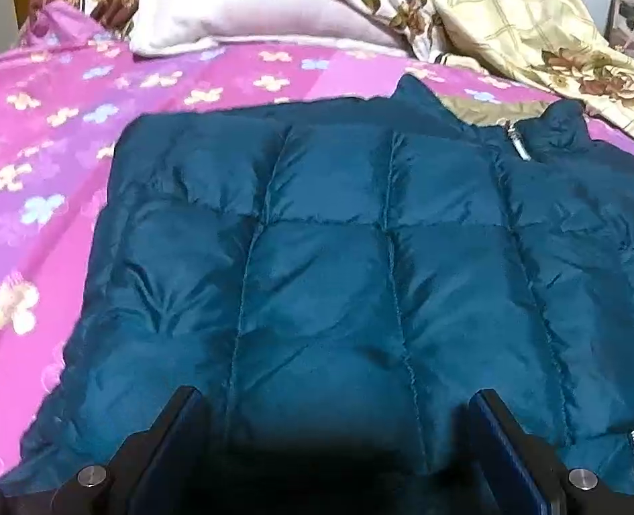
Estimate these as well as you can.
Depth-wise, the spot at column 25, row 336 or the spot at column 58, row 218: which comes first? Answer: spot at column 25, row 336
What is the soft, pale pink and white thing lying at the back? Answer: A pillow
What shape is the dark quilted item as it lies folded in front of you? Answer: It is roughly rectangular.
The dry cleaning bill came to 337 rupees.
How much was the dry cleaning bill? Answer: The dry cleaning bill was 337 rupees.
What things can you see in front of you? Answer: I can see a puffy jacket, a flowered bed sheet, a pale pillow, some cream patterned fabric and my two gripper fingers.
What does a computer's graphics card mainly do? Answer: It mainly processes and produces the images shown on the screen.
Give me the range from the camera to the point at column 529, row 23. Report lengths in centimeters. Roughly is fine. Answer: 65
